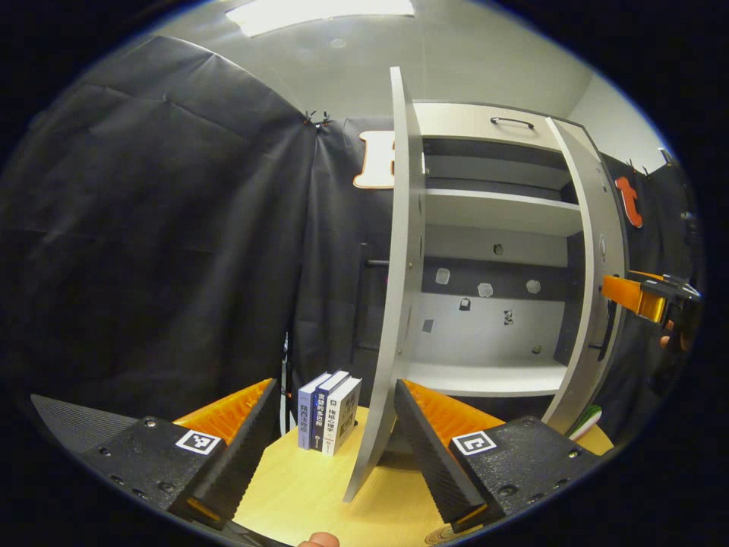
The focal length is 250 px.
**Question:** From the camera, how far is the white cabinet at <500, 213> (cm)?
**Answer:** About 50.4 cm.

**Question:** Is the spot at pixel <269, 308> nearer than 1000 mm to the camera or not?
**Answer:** Yes.

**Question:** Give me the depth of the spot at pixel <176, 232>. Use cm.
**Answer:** About 39.6 cm.

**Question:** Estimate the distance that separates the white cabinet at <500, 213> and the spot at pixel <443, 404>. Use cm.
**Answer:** About 54.5 cm.

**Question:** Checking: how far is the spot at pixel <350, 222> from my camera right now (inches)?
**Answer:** About 33.2 in.

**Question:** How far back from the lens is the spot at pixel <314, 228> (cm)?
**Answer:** About 82.9 cm.

